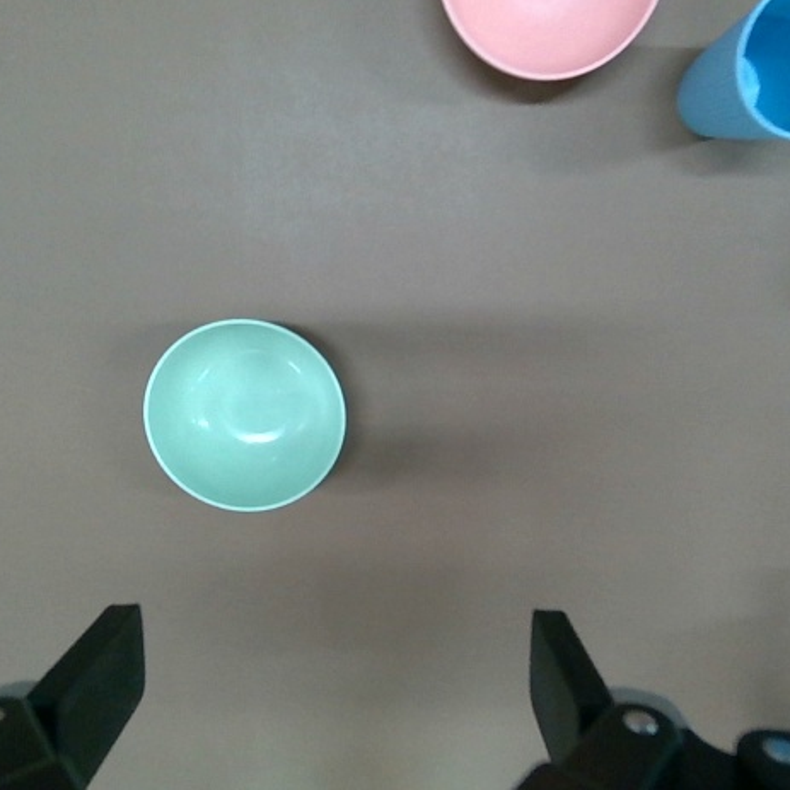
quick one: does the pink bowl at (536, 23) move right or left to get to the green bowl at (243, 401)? Left.
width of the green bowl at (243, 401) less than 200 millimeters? Yes.
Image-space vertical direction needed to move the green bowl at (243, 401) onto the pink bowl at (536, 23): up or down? Up.
